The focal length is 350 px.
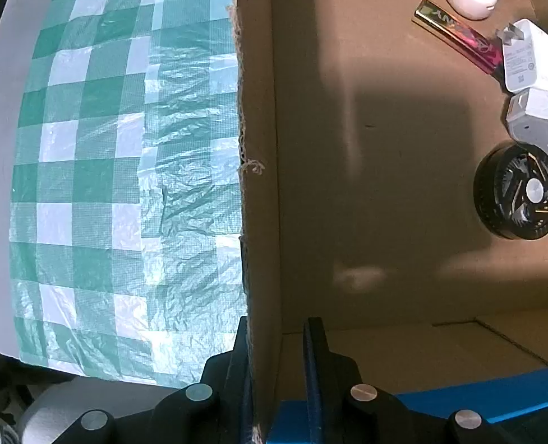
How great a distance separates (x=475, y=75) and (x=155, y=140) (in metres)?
0.210

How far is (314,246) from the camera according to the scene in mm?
190

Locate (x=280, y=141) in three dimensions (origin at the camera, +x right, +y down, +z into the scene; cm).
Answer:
(0.4, -4.5, 19.0)

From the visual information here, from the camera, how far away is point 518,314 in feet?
0.570

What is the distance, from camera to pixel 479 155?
18.3 cm

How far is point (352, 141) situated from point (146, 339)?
0.174 metres

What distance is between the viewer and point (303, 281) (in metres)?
0.190

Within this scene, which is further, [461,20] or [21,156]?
[21,156]

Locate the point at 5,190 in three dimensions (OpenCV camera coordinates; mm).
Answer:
(-206, -27, 205)

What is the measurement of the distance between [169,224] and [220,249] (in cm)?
3.5

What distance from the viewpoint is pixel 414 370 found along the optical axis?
0.423 feet

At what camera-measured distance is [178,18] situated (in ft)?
0.644

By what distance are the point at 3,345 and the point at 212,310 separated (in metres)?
0.195

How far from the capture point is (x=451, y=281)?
185 mm

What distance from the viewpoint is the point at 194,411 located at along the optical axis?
0.069m

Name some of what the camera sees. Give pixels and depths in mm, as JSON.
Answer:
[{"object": "checked tabletop", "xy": [111, 140], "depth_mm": 199}]
